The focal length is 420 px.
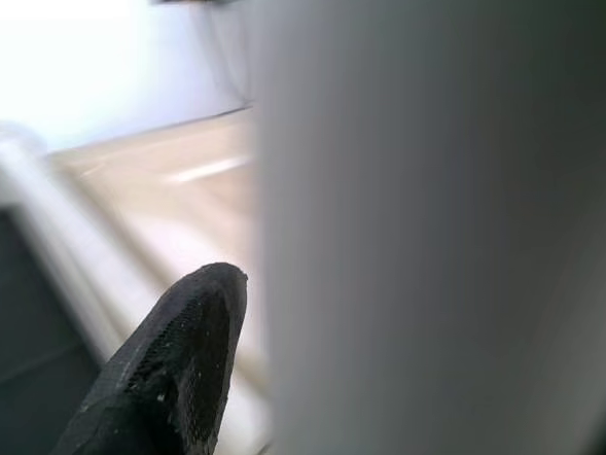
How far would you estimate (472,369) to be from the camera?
2.40 inches

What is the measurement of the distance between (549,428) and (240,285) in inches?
2.42

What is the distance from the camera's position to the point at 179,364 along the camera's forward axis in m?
0.064

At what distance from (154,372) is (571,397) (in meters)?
0.063

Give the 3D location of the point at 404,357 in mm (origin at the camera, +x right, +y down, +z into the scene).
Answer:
(15, 19, 60)

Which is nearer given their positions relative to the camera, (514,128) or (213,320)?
(514,128)

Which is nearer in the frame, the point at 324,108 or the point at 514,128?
the point at 514,128

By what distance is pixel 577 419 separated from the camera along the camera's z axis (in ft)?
0.215

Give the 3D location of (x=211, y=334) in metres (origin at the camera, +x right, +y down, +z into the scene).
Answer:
(-0.016, 0.019, 0.073)

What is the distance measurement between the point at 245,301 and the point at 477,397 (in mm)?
49

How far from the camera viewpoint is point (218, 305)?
0.076 m

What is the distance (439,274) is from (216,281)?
0.045 metres

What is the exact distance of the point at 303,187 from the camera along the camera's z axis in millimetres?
65

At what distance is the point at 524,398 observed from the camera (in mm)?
65

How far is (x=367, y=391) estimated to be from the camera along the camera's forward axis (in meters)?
0.068

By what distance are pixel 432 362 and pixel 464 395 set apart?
1.2 cm

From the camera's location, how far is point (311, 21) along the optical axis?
80 millimetres

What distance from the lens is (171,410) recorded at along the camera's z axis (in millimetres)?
63

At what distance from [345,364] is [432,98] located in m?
0.041

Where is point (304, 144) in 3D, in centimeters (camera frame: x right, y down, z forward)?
(0.0, -1.3, 6.4)

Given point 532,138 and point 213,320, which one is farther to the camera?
point 213,320
